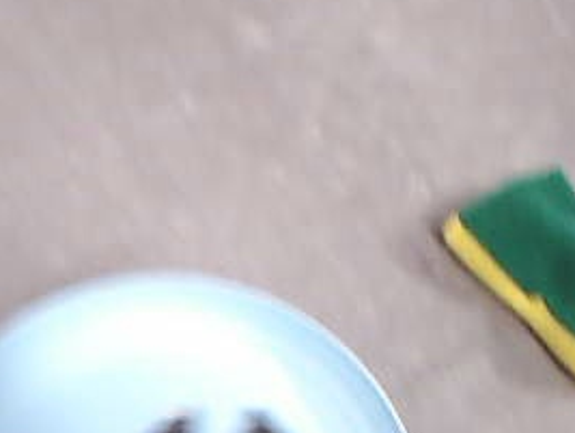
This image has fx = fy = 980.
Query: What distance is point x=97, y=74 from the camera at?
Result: 22.3 inches
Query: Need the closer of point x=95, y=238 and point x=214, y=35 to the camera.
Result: point x=95, y=238
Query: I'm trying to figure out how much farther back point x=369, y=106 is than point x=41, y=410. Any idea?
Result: 6.6 inches
